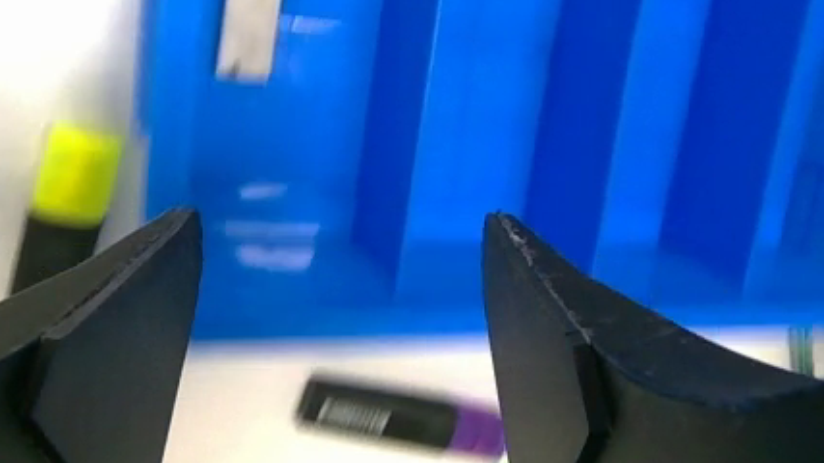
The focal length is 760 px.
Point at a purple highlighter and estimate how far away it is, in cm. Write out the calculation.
Pixel: (344, 406)
Edges: (398, 441), (407, 392)
Size in the image = √((407 - 398)² + (441 - 392)²) = 50 px
Actual size ≈ 2.3 cm
Distance from the camera = focal length × actual size / size in the image = 760 × 2.3 / 50 = 35.0 cm
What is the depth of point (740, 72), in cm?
34.0
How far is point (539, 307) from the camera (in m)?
0.097
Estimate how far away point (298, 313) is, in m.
0.245
